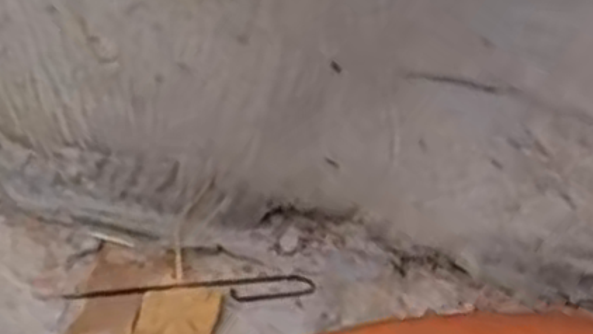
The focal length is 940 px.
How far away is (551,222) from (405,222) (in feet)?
0.303

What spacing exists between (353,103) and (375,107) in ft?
0.048

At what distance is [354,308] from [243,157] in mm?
122

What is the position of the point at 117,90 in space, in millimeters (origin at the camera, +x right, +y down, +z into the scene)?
(-115, -49, 604)

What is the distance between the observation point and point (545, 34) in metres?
0.595

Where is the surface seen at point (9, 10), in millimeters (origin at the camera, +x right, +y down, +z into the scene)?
(-191, -104, 619)

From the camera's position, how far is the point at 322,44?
1.958 ft

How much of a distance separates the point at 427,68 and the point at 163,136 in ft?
0.573

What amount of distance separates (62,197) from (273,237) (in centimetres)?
14.2

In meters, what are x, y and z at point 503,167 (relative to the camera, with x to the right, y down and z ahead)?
(0.132, 0.000, 0.608)

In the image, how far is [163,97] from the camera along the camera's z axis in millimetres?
602

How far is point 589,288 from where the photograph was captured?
2.047ft

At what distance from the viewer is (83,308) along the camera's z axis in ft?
2.007

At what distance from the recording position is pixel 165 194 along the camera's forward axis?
61.5 cm

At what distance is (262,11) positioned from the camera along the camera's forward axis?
0.600 m

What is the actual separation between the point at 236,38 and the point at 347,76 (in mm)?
75

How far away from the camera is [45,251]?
0.618 meters

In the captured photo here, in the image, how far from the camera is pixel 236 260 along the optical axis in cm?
62.4
